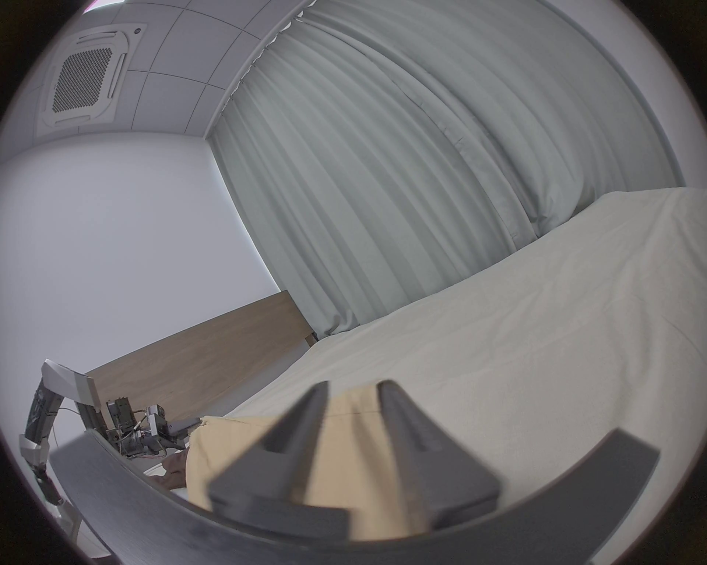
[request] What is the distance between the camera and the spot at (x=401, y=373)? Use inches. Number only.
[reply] 16.5
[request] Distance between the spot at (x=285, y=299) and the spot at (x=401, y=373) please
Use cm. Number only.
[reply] 114.3
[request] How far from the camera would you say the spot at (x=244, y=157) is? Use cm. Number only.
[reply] 128.4
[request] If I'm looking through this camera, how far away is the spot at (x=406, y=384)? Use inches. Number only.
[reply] 14.4
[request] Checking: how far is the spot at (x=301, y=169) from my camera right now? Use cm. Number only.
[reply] 107.7
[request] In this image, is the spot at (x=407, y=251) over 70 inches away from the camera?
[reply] no
